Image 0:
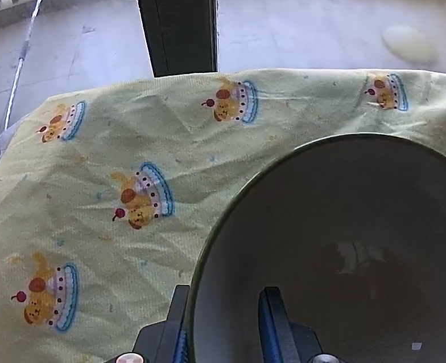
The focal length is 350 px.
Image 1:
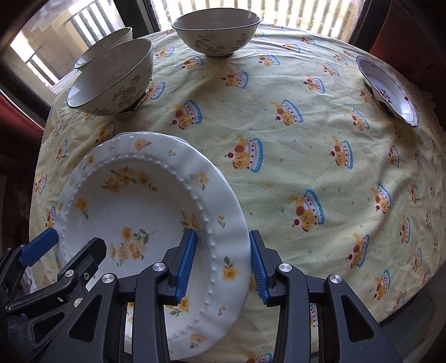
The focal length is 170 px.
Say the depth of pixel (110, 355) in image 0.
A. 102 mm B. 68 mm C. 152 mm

C

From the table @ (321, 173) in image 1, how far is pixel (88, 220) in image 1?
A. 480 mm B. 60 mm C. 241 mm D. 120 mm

C

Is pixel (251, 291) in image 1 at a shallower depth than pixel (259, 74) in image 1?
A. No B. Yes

B

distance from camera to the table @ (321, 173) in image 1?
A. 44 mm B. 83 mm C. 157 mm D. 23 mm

C

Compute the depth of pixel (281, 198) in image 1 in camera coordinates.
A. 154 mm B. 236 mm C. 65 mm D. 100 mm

A

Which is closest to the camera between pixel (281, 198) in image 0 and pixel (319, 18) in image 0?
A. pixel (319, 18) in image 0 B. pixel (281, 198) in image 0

B

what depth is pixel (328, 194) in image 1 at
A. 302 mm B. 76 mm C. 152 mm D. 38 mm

C

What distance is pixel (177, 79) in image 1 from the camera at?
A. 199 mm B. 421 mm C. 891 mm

A

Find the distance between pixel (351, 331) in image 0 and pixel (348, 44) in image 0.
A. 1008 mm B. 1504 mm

B

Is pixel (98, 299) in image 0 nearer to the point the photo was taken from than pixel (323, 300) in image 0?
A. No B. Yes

A

